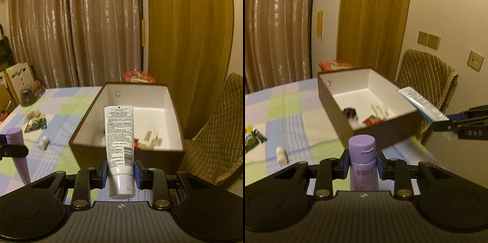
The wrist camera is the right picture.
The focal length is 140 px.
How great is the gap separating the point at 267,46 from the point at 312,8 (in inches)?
23.41

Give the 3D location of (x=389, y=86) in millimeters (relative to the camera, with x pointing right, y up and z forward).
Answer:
(86, 131, 508)

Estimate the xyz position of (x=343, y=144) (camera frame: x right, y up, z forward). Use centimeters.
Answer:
(-6.4, -6.4, 37.7)

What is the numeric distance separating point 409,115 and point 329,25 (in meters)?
0.772

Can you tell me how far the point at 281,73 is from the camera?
125.6 cm

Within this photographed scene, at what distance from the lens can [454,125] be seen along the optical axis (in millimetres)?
171

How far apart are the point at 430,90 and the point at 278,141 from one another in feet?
2.552

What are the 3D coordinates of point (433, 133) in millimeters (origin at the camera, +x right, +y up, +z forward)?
(462, -81, 877)

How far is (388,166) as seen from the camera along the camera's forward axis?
0.103 meters

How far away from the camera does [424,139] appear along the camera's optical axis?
0.961 m

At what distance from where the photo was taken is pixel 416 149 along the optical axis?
0.398 metres

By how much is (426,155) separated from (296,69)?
1.485 meters

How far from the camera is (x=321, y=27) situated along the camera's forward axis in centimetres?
83.1

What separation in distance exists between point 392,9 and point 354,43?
354 mm

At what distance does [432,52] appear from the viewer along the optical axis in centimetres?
70.8

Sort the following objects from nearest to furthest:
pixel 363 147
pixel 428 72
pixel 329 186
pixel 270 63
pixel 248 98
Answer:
1. pixel 329 186
2. pixel 363 147
3. pixel 248 98
4. pixel 428 72
5. pixel 270 63

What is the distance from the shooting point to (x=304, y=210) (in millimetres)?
47

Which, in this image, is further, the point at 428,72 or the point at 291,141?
the point at 428,72

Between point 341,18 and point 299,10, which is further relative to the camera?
point 299,10

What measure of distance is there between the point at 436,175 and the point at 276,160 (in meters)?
0.374

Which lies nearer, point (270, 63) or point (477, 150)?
point (477, 150)

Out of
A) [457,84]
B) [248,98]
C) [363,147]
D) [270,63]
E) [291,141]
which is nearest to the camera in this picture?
[363,147]

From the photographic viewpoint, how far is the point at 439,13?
0.547 m
